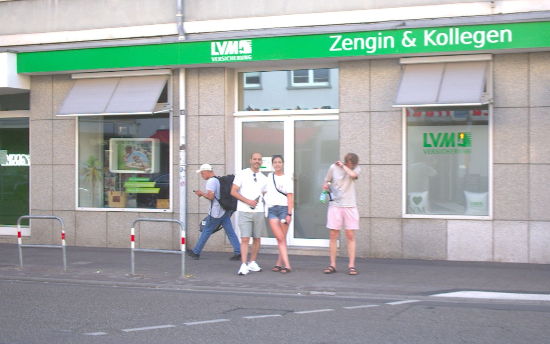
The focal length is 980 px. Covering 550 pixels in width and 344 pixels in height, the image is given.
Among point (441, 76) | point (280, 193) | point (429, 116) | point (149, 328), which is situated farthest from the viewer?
point (429, 116)

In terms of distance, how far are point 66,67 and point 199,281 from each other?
6.05 metres

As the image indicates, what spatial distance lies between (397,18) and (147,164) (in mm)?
5743

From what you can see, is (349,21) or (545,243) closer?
(545,243)

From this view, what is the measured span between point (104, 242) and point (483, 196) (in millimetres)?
7265

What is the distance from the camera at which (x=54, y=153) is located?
19.0 m

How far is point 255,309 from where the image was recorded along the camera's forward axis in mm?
11499

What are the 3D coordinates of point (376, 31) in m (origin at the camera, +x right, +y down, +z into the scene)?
(1.71, -2.24, 16.19)

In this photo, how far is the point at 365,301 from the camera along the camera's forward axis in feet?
39.8

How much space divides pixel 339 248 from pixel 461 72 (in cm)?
351

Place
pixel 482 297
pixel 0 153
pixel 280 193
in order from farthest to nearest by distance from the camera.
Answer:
pixel 0 153
pixel 280 193
pixel 482 297

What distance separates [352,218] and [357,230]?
198 millimetres

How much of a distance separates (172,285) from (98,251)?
5.01 meters

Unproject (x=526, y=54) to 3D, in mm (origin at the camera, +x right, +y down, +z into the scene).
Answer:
(3799, -1690, 14706)

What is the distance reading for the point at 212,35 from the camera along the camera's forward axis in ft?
57.7

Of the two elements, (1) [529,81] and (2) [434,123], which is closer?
(1) [529,81]

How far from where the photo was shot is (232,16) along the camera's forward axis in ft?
57.1

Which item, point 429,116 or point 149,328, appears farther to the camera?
point 429,116

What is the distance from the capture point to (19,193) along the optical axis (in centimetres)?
2171

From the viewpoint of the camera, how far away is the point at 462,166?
1557 cm

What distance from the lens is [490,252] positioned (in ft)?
50.5

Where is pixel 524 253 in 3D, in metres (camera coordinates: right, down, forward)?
(3.89, 1.30, 15.15)

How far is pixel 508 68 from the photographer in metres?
15.3
